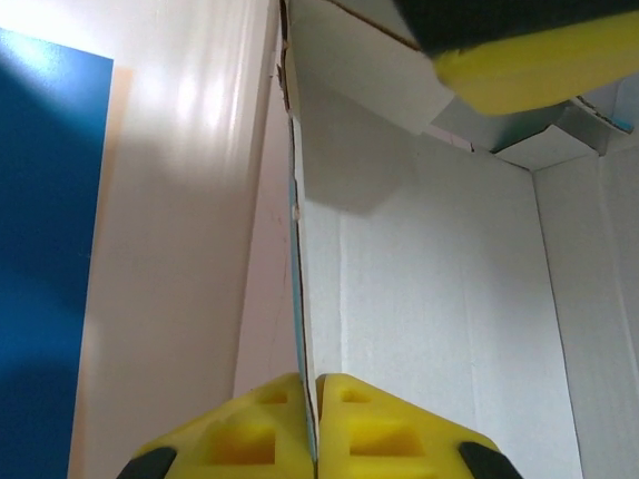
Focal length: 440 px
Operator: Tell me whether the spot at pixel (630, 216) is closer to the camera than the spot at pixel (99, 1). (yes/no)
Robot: yes
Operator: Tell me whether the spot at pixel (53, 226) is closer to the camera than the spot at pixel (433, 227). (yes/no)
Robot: no
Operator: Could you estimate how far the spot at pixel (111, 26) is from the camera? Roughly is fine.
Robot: roughly 36 cm
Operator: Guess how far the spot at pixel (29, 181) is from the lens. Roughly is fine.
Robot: roughly 34 cm
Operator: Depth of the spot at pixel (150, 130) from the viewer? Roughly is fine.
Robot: roughly 39 cm
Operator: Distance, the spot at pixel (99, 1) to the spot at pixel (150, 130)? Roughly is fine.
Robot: roughly 11 cm
